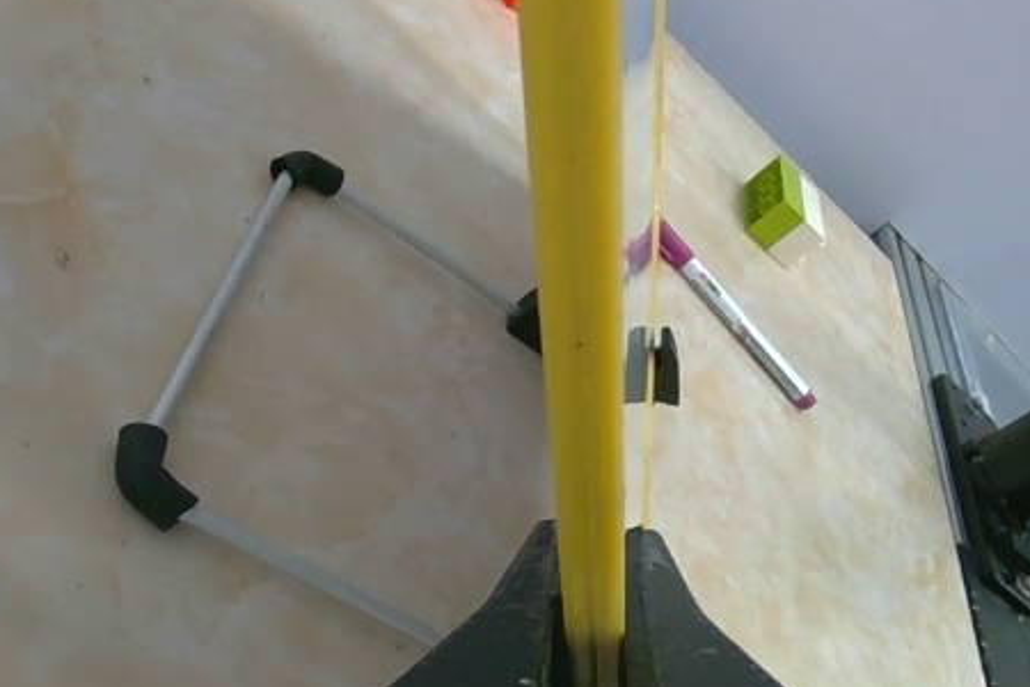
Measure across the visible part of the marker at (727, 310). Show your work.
Physical size ≈ 12.0 cm
Edge pixels: (662, 236), (811, 406)
Size in the image = √((811 − 662)² + (406 − 236)²) = 226 px
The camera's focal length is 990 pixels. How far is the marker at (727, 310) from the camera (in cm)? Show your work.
Depth = focal length × physical size / size in the image = 990 × 12.0 / 226 = 52.6 cm
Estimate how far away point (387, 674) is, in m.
0.250
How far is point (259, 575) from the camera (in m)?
0.240
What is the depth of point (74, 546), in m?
0.212
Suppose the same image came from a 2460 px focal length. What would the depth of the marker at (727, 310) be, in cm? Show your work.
Depth = focal length × physical size / size in the image = 2460 × 12.0 / 226 = 130.6 cm
